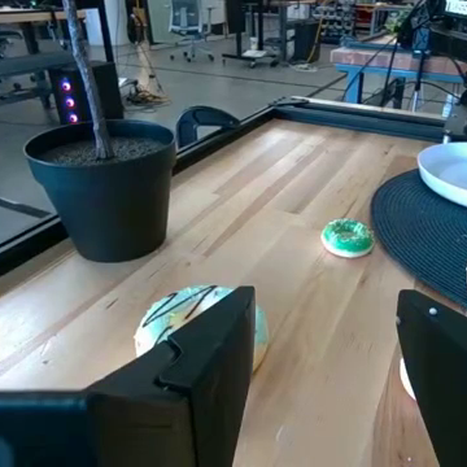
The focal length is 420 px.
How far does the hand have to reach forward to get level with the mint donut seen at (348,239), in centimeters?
27.1 cm
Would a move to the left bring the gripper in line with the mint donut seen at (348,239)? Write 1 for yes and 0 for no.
0
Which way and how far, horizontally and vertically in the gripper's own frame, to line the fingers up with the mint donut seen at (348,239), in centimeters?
right by 3.6 cm, down by 7.9 cm
